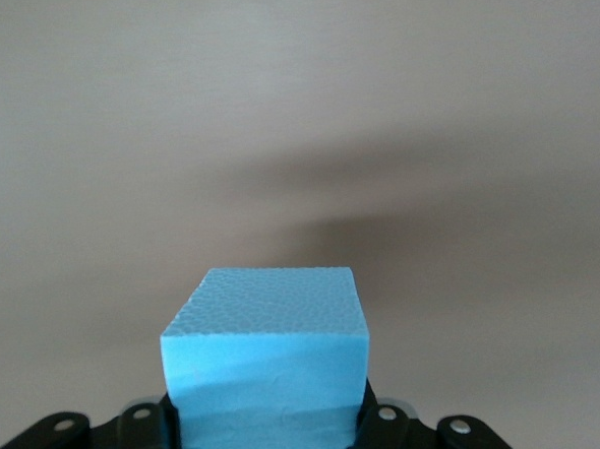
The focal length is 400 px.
(1) Kindly provide the distance between pixel (156,136) and the blue block located at (263,349).
(A) 0.397 metres
(B) 0.220 metres
Solution: B
(2) Say whether pixel (554,340) is located less than 0.2 metres from the camera that shot this.
(A) No
(B) Yes
Solution: A
(3) Which one is farther, camera-wise: pixel (568,122) or the blue block located at (263,349)?
(A) pixel (568,122)
(B) the blue block located at (263,349)
Solution: A
(4) More than 0.58 metres between the camera and pixel (78,362)?
(A) Yes
(B) No
Solution: B
